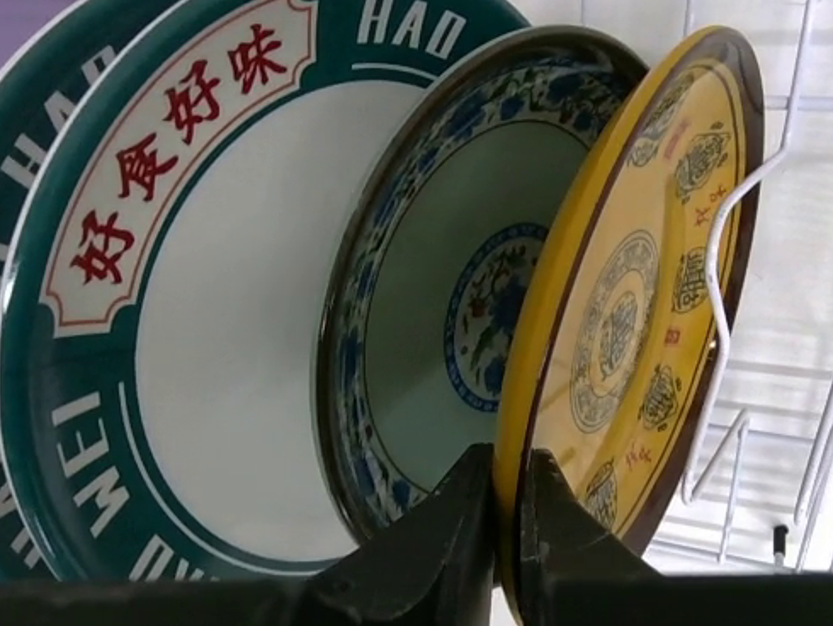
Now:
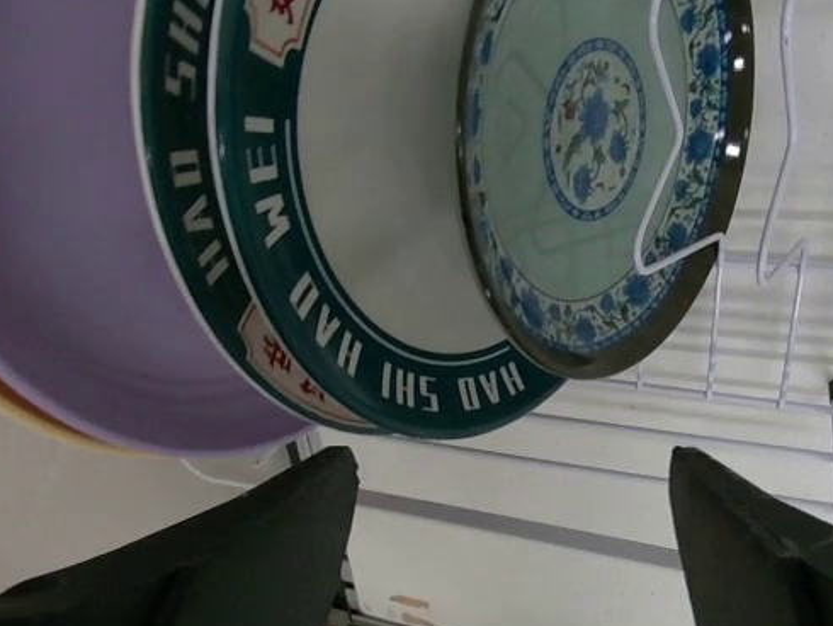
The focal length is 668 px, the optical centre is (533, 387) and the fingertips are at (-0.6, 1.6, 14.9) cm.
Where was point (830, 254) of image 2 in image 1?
[777, 406]
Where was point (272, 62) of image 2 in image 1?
[93, 332]
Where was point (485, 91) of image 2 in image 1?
[367, 324]
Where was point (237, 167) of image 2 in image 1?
[43, 476]
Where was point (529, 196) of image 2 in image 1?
[434, 412]
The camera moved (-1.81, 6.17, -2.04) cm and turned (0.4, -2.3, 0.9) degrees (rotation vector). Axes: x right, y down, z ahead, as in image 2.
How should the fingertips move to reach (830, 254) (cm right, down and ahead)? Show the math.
In image 1: (777, 406)
Lens distortion: small
With the camera's turn undone = (777, 406) rotated by (-0.4, 2.3, -0.9) degrees = (808, 407)
Parallax in y = 407 - 254 = 153 px
Pixels from centre = 407 - 387 = 20 px
Depth = (focal length * move down - pixels from centre * move ahead) / parallax = (668 * 6.17 - 20 * (-2.04)) / 153 = (4121.56 - (-40.8)) / 153 = 4162.36 / 153 = 27.2 cm
Right of the camera = (x - centre x) * depth / focal length = (830 - 533) * 27.2 / 668 = 12.1 cm
Down from the camera = (y - centre y) * depth / focal length = (254 - 387) * 27.2 / 668 = -5.4 cm
Offset = (right, down, depth) - fingertips = (12.1, -5.4, 27.2) - (-0.6, 1.6, 14.9) = (12.7, -7.0, 12.3) cm
Between the fingers? no
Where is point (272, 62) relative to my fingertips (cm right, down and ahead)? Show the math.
In image 1: (93, 332)
Lens distortion: small
With the camera's turn undone = (93, 332) rotated by (-0.4, 2.3, -0.9) degrees = (130, 345)
Parallax in y = 345 - 62 = 283 px
Pixels from centre = 345 - 387 = -42 px
Depth = (focal length * move down - pixels from centre * move ahead) / parallax = (668 * 6.17 - (-42) * (-2.04)) / 283 = (4121.56 - 85.68) / 283 = 4035.88 / 283 = 14.3 cm
Right of the camera = (x - centre x) * depth / focal length = (272 - 533) * 14.3 / 668 = -5.6 cm
Down from the camera = (y - centre y) * depth / focal length = (62 - 387) * 14.3 / 668 = -7.0 cm
Offset = (right, down, depth) - fingertips = (-5.6, -7.0, 14.3) - (-0.6, 1.6, 14.9) = (-5.0, -8.6, -0.6) cm
Between the fingers? no
